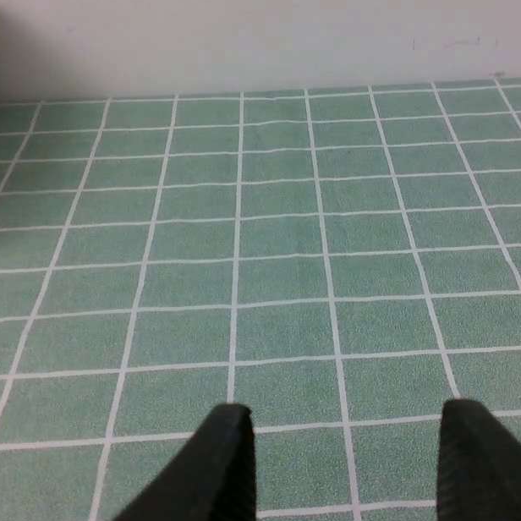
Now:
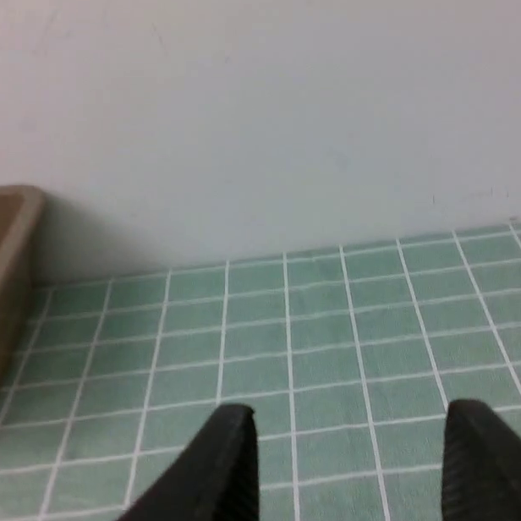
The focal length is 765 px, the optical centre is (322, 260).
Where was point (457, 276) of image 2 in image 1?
[432, 124]
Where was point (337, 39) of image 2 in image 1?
out of view
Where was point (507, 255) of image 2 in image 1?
[492, 111]
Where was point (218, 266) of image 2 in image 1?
[165, 99]
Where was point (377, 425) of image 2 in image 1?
[332, 256]
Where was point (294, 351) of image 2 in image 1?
[244, 182]
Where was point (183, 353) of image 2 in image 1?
[116, 177]
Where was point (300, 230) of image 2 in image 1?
[261, 66]
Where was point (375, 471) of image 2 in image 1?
[326, 299]
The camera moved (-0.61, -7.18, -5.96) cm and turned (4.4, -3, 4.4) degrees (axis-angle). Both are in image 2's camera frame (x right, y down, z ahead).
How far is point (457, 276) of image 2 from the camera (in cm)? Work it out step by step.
Match in image 1: (432, 124)
Lens distortion: small
With the camera's turn undone = (432, 124) rotated by (-4.4, 3, -4.4) degrees = (463, 173)
Disparity in y = 173 - 276 = -103 px
Pixels from centre = 173 - 260 = -87 px
Depth = (focal length × move down - pixels from centre × move ahead) / disparity = (765 × (-7.18) - (-87) × (-5.96)) / (-103) = (-5492.7 - 518.52) / (-103) = -6011.22 / (-103) = 58.4 cm
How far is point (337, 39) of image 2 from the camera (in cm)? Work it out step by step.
Match in image 1: out of view, so can't triangulate
Depth by eye ≈ 55.1 cm
